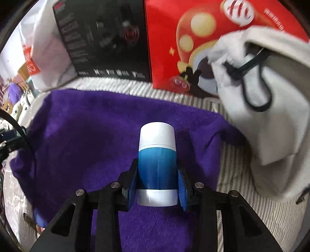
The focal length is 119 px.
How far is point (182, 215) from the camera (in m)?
0.10
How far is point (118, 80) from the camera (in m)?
0.22
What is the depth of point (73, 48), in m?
0.16
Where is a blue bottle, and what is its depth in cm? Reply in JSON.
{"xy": [157, 165], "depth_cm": 9.6}
